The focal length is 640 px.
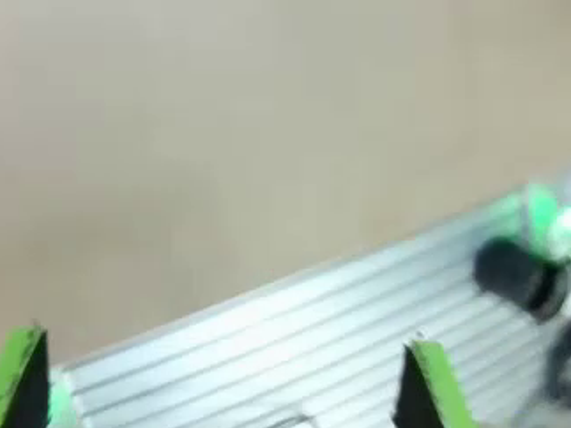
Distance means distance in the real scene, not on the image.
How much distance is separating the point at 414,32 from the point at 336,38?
0.232 feet

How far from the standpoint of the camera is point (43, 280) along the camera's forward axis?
42.9 centimetres

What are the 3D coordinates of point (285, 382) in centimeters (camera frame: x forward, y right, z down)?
(71.0, 0.3, 19.1)

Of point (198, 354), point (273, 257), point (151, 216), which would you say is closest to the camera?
point (151, 216)

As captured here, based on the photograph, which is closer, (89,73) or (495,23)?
(89,73)

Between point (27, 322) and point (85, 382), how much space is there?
201 mm

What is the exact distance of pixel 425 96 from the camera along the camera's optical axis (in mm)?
512

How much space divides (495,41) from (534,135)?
101mm

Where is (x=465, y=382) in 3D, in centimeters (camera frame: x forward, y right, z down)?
(82.5, 24.7, 22.5)

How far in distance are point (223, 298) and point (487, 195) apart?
256mm

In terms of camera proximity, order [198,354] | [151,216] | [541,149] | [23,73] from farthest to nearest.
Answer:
[198,354] → [541,149] → [151,216] → [23,73]

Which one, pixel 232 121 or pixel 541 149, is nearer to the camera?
pixel 232 121

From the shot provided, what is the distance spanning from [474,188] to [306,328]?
0.252 m

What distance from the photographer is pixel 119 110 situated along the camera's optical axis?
0.419 m

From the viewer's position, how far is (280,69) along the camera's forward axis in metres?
0.456

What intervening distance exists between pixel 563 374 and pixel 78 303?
74.7cm

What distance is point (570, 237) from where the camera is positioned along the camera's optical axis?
2.516 feet

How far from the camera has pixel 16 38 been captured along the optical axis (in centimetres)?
37.8

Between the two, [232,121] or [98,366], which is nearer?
[232,121]

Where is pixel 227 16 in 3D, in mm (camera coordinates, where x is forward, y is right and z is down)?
(431, -38, -137)

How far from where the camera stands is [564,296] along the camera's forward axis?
71.9 cm

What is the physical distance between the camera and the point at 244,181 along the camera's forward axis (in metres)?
0.469

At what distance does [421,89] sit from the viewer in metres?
0.508
